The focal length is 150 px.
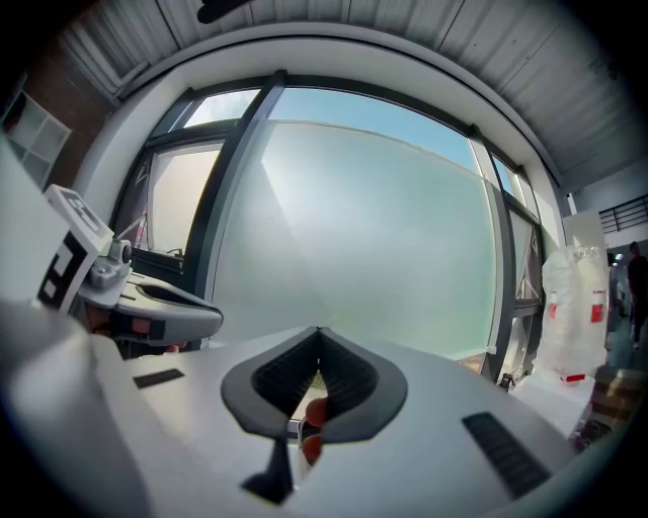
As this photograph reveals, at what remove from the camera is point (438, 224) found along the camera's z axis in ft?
2.198

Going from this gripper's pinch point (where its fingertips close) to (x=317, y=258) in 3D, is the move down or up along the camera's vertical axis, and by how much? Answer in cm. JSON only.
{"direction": "up", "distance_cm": 4.3}

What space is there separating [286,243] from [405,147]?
87.8 centimetres

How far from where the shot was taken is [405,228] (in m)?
0.655

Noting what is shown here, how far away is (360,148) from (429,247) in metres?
0.622

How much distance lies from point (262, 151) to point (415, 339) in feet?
3.920

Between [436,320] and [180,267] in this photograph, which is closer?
[180,267]

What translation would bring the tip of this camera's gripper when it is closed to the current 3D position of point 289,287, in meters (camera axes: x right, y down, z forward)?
(-0.128, 0.074, 0.490)

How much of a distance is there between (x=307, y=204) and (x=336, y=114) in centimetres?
68.0

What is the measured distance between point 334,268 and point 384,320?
1.009ft

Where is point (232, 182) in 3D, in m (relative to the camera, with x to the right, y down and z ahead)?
(-0.412, -0.336, 0.599)

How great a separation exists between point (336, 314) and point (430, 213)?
0.676 meters

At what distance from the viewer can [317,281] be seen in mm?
605

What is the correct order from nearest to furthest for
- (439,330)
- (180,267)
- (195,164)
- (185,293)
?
(185,293) < (180,267) < (439,330) < (195,164)

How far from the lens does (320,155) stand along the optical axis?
687 millimetres

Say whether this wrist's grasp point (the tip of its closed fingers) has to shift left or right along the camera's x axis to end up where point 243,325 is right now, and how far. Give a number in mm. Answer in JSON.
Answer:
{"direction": "left", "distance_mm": 326}

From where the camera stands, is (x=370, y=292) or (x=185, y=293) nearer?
(x=185, y=293)

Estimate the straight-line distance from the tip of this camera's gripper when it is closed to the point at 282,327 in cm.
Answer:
54.4

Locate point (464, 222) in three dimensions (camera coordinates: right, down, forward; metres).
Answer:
(0.812, -0.196, 0.684)

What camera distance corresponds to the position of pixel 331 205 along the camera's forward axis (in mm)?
652

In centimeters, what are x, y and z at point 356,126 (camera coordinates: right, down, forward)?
(20.1, -76.6, 73.6)

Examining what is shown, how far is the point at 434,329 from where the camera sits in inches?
23.61

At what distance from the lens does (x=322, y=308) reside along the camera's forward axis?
1.939 feet

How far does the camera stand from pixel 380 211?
0.659 metres

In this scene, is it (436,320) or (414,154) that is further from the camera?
(414,154)

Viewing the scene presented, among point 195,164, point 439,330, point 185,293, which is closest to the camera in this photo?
point 185,293

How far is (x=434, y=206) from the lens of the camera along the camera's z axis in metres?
0.682
